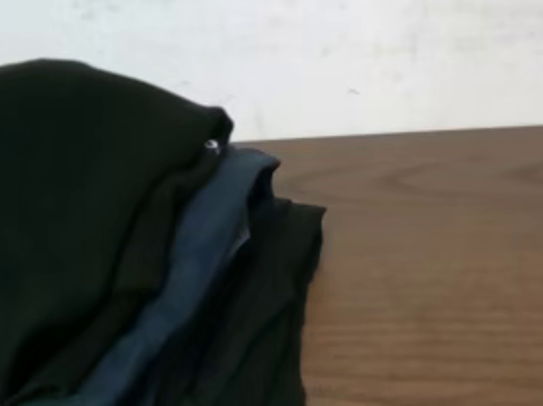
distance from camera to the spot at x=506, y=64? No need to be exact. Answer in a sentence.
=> Along the camera's viewing axis, the spot at x=506, y=64 is 0.56 meters out.
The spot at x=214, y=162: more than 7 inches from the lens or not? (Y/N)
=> Y
